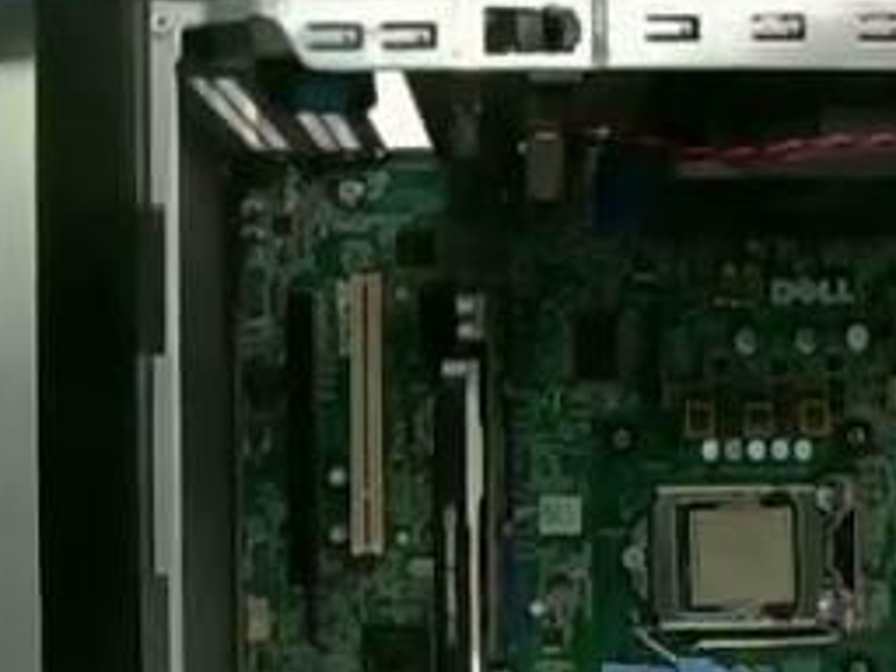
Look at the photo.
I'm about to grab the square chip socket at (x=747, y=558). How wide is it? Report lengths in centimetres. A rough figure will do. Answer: 5 centimetres
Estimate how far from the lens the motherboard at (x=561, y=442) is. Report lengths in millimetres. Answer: 439 millimetres
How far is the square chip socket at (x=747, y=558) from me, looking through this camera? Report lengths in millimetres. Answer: 437 millimetres
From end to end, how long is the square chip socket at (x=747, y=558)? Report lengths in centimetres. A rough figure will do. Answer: 7 centimetres
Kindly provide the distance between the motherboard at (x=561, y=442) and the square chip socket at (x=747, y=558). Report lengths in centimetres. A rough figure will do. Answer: 7 centimetres
